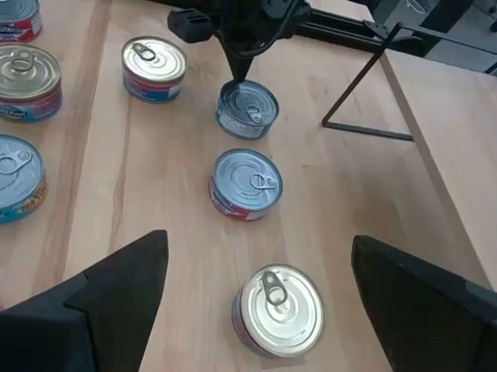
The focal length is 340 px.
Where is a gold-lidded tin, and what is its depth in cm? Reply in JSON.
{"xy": [280, 309], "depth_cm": 31.3}
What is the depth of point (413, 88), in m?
0.382
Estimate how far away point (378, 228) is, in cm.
45.3
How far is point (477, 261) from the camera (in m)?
0.275
